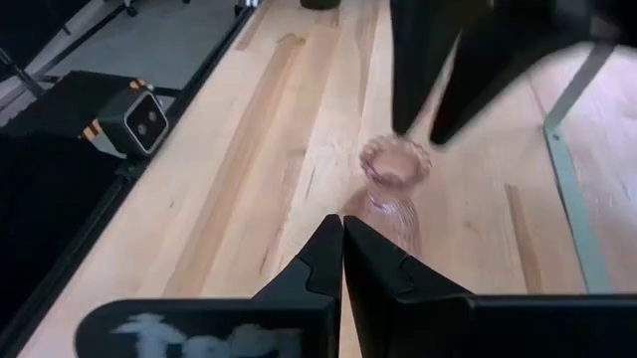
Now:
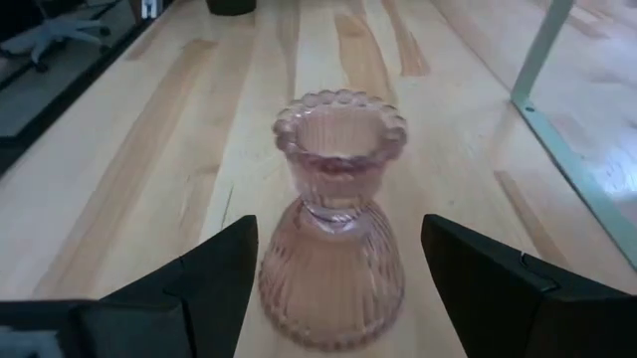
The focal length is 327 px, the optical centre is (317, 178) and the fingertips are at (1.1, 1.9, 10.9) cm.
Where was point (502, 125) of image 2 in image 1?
[526, 147]
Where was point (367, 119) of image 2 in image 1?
[411, 158]
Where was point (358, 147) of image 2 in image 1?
[403, 171]
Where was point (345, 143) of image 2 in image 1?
[397, 170]
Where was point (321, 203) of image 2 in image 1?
[377, 197]
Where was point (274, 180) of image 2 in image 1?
[343, 166]
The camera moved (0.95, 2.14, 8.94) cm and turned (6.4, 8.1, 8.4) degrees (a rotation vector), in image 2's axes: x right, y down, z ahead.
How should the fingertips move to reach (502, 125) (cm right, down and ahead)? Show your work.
Same point in image 1: (526, 147)
Lens distortion: small
With the camera's turn undone = (526, 147) rotated by (-6.4, -8.1, -8.4) degrees = (461, 160)
Parallax in x = 461 - 502 = -41 px
Pixels from centre = 461 - 317 = 144 px
Depth = (focal length × move right - pixels from centre × move ahead) / parallax = (327 × 0.95 - 144 × 8.94) / (-41) = (310.65 - 1287.36) / (-41) = -976.71 / (-41) = 23.8 cm
Right of the camera ≈ 13.6 cm
Down from the camera ≈ -3.9 cm
From the fingertips = (right, down, depth) - fingertips = (13.6, -3.9, 23.8) - (1.1, 1.9, 10.9) = (12.5, -5.8, 12.9) cm
Between the fingers? no
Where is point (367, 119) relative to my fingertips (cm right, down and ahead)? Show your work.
Same point in image 1: (411, 158)
Lens distortion: small
With the camera's turn undone = (411, 158) rotated by (-6.4, -8.1, -8.4) degrees = (361, 185)
Parallax in y = 185 - 119 = 66 px
Pixels from centre = 185 - 178 = 7 px
Depth = (focal length × move down - pixels from centre × move ahead) / parallax = (327 × 2.14 - 7 × 8.94) / 66 = (699.78 - 62.58) / 66 = 637.2 / 66 = 9.7 cm
Right of the camera = (x - centre x) × depth / focal length = (367 - 317) × 9.7 / 327 = 1.5 cm
Down from the camera = (y - centre y) × depth / focal length = (119 - 178) × 9.7 / 327 = -1.8 cm
From the fingertips = (right, down, depth) - fingertips = (1.5, -1.8, 9.7) - (1.1, 1.9, 10.9) = (0.4, -3.7, -1.2) cm
Between the fingers? no
